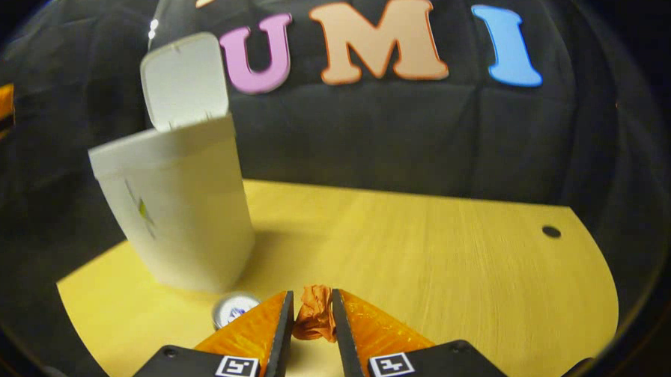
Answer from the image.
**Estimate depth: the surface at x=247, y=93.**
Approx. 73.7 cm

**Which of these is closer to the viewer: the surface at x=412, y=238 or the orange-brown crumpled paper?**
The orange-brown crumpled paper

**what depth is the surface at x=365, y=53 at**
Approx. 56.7 cm

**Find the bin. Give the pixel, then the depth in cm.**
x=176, y=209, 24.4 cm

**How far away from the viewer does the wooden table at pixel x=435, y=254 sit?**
Approx. 39.2 cm

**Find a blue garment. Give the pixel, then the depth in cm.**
Not in this picture

